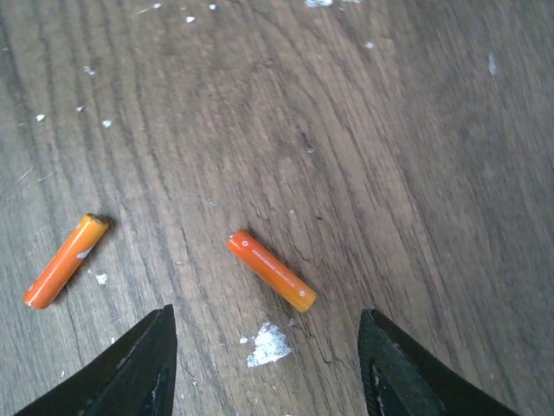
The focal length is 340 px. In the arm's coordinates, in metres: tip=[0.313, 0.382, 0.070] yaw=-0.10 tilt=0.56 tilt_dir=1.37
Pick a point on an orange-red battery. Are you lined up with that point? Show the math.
Orange-red battery: pixel (245, 247)
Where the gripper would land: (272, 301)
Error right in the picture ≈ -0.011 m
Error up in the picture ≈ 0.023 m
Picture right, in the arm's axes = (cos(yaw), sin(yaw)) = (cos(-0.10), sin(-0.10)) = (0.995, -0.100)
Picture up, in the arm's axes = (-sin(yaw), cos(yaw)) = (0.100, 0.995)
Move = error right × picture right + error up × picture up = -0.011 × (0.995, -0.100) + 0.023 × (0.100, 0.995) = (-0.009, 0.024) m
New position = tip + move = (0.313, 0.382) + (-0.009, 0.024) = (0.304, 0.406) m
Length of the move = √((-0.009)² + 0.024²) = 0.026 m
Lined up (within 0.02 m)? 0.026 ≥ 0.02, so no
